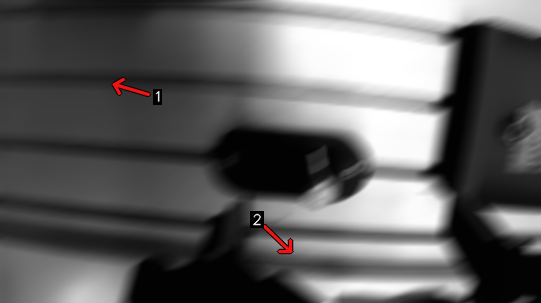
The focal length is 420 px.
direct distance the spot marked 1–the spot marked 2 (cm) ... 17.5
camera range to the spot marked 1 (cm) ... 27.6
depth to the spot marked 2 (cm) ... 30.5
